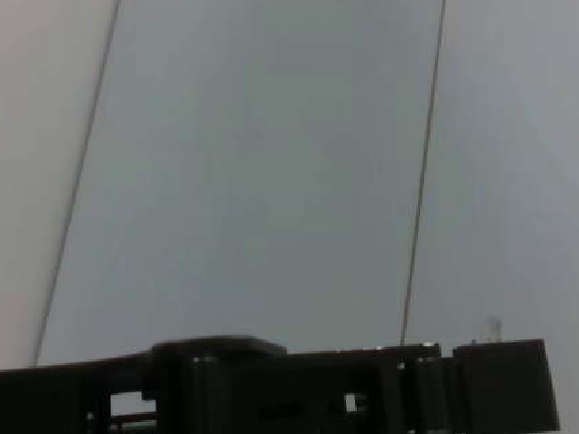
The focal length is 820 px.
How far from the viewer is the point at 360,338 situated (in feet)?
1.880

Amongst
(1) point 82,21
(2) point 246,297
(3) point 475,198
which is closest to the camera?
(3) point 475,198

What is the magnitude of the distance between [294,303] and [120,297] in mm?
202

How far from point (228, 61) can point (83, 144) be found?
19.7 centimetres

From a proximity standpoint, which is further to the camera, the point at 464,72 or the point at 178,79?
the point at 178,79

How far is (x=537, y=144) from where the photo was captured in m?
0.536

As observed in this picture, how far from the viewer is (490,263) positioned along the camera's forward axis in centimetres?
53.2

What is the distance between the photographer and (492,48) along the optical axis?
22.65 inches

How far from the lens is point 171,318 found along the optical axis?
69.7 centimetres

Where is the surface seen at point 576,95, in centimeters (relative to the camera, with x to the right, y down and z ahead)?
(18.3, -7.8, 52.8)

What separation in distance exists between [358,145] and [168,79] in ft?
0.824

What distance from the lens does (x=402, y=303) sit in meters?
0.562

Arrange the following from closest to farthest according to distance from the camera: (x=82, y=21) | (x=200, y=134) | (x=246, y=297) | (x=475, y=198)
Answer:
(x=475, y=198) < (x=246, y=297) < (x=200, y=134) < (x=82, y=21)

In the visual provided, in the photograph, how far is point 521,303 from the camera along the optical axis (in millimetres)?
511

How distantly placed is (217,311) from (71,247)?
0.223 meters

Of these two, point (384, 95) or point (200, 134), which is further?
point (200, 134)

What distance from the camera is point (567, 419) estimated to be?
0.474 metres

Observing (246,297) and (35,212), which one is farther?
(35,212)

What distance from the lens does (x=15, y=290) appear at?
78.7cm

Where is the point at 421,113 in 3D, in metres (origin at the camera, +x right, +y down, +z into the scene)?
(0.096, -0.076, 0.598)

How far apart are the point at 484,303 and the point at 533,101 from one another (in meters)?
0.138

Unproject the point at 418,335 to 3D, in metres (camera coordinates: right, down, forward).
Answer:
(0.085, 0.078, 0.548)

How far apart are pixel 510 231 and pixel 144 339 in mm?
335
